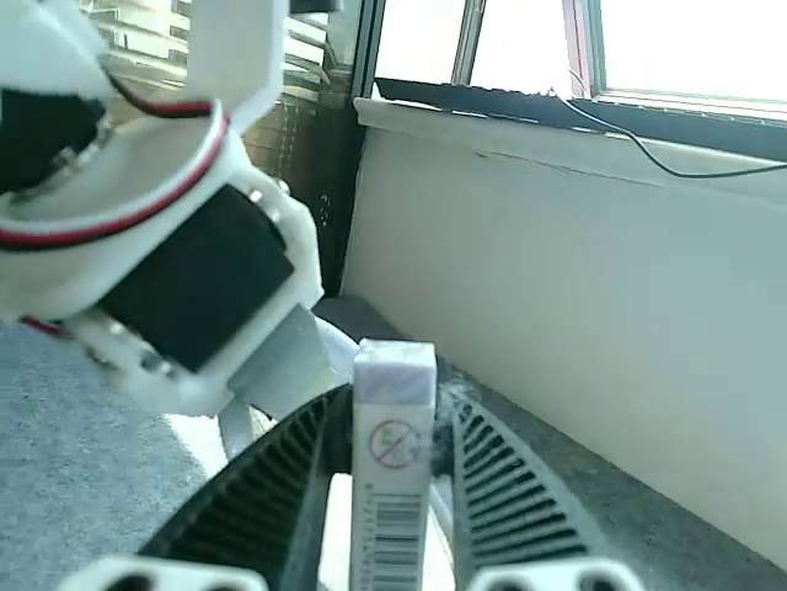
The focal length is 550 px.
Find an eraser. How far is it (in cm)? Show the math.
Location: (395, 494)
Opposite edges: (351, 465), (429, 466)
Apparent size = sqrt((429 - 351)^2 + (466 - 465)^2) = 78 px
Actual size ≈ 1.6 cm
Depth = focal length * actual size / apparent size = 550 * 1.6 / 78 = 11.3 cm
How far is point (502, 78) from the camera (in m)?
0.856
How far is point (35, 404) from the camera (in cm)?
41.4
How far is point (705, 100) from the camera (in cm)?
81.4
